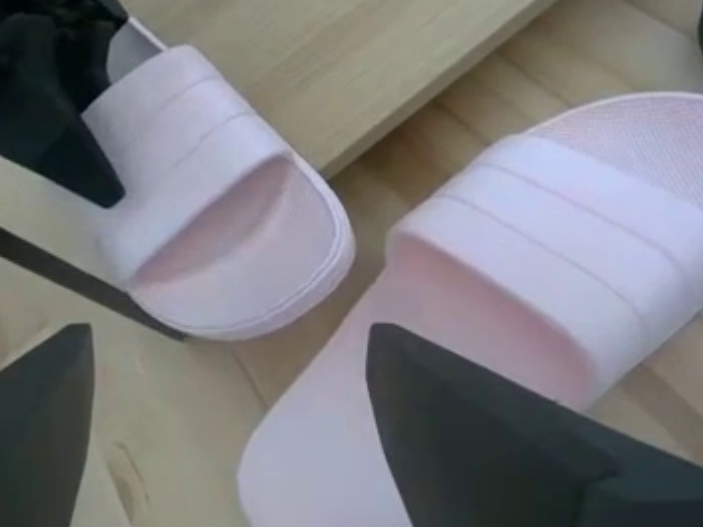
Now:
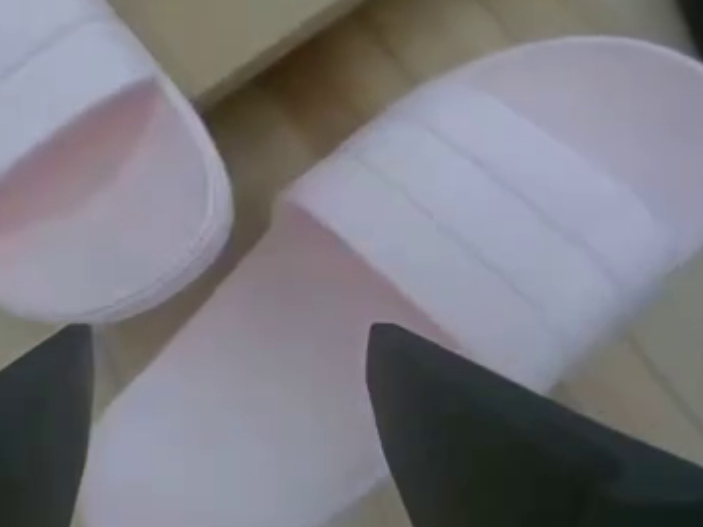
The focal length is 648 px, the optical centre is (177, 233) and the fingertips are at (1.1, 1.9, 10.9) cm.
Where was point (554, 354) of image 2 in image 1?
[635, 325]
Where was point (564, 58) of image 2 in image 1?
[616, 112]
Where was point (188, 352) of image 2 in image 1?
[328, 367]
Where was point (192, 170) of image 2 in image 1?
[320, 216]
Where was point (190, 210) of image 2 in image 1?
[320, 244]
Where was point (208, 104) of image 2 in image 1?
[330, 174]
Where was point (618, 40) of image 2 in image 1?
[660, 94]
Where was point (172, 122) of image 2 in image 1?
[303, 183]
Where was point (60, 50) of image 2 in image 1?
[219, 137]
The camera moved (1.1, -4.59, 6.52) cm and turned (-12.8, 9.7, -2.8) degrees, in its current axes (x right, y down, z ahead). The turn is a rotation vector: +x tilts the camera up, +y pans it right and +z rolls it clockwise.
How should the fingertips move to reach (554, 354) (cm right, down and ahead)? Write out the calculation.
In image 1: (635, 325)
Lens distortion: small
Without the rotation = (635, 325) rotated by (12.8, -9.7, 2.8) degrees = (482, 195)
Shift in y = 195 − 354 = -159 px
Pixels from centre = 195 − 233 = -38 px
Depth = (focal length × move down − pixels from centre × move ahead) / shift = (648 × (-4.59) − (-38) × 6.52) / (-159) = (-2974.32 − (-247.76)) / (-159) = -2726.56 / (-159) = 17.1 cm
Right of the camera ≈ 10.1 cm
Down from the camera ≈ 3.2 cm
From the fingertips = (right, down, depth) − fingertips = (10.1, 3.2, 17.1) − (1.1, 1.9, 10.9) = (9.0, 1.3, 6.2) cm
Would closing now pinch that exact spot? no
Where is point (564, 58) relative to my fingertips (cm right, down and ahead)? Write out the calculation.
In image 1: (616, 112)
Lens distortion: small
Without the rotation = (616, 112) rotated by (12.8, -9.7, 2.8) degrees = (501, -8)
Shift in y = -8 − 58 = -66 px
Pixels from centre = -8 − 233 = -241 px
Depth = (focal length × move down − pixels from centre × move ahead) / shift = (648 × (-4.59) − (-241) × 6.52) / (-66) = (-2974.32 − (-1571.32)) / (-66) = -1403 / (-66) = 21.3 cm
Right of the camera ≈ 12.9 cm
Down from the camera ≈ -5.8 cm
From the fingertips = (right, down, depth) − fingertips = (12.9, -5.8, 21.3) − (1.1, 1.9, 10.9) = (11.8, -7.7, 10.4) cm
Would closing now pinch that exact spot? no
